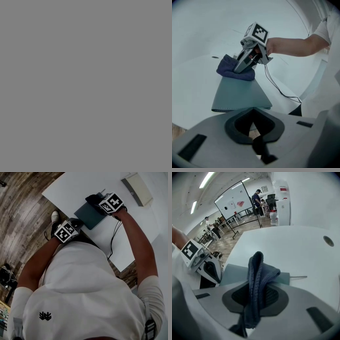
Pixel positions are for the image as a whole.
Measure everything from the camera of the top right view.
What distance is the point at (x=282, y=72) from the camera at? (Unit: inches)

Estimated at 33 inches.

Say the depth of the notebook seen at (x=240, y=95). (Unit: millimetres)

Its depth is about 129 millimetres.

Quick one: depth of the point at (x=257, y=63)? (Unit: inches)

The camera is 24 inches from the point at (x=257, y=63).

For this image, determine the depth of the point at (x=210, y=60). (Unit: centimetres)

Looks like 23 centimetres.

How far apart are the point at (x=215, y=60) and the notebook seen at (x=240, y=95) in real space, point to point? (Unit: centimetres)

34 centimetres or so.

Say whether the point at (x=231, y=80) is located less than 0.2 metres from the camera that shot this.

yes

